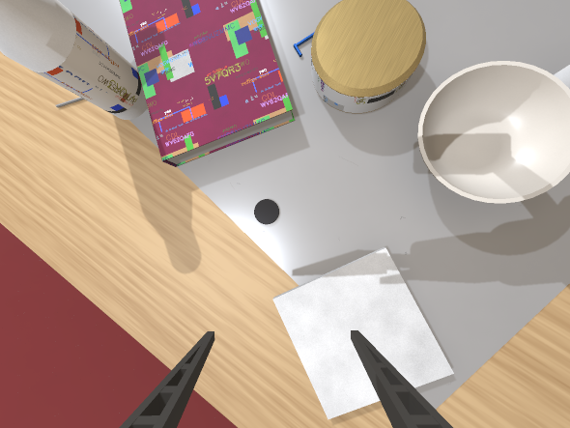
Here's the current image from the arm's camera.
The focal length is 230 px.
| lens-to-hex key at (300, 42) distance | 21.7cm |
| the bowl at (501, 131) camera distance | 19.0cm |
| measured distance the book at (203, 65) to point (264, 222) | 15.6cm |
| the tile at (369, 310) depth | 19.5cm |
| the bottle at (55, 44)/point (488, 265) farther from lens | point (488, 265) |
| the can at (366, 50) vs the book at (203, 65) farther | the book |
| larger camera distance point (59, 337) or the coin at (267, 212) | point (59, 337) |
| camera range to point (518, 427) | 18.3cm |
